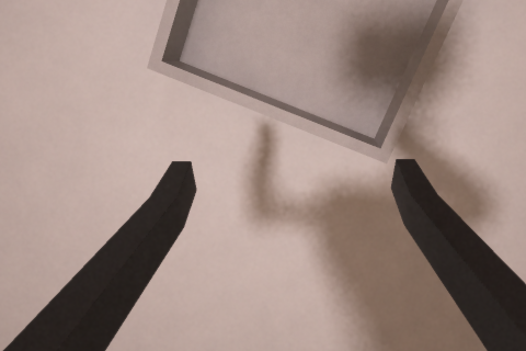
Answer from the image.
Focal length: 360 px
**Tell me the sideways offset of the spot at pixel (54, 216) relative to the end effector.**
0.196 meters left.

**How far does the TCP still need to travel forward to reach the level of the spot at pixel (265, 246)?**
Looks like 0.084 meters.

**Operator question: is the spot at pixel (265, 246) to the gripper's left in this view?**
yes

